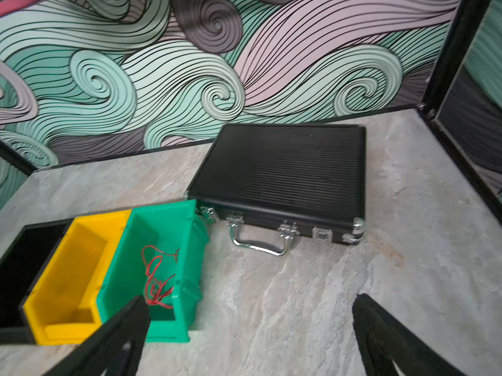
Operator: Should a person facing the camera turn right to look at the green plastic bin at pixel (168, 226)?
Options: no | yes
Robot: yes
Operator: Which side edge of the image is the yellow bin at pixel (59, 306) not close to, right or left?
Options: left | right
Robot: right
